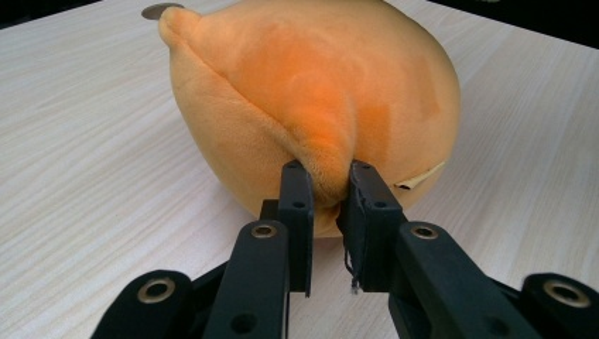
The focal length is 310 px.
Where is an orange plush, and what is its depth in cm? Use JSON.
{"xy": [315, 81], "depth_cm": 11.8}
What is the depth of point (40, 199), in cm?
18.5
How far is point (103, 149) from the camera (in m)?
0.214
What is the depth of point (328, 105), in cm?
10.9
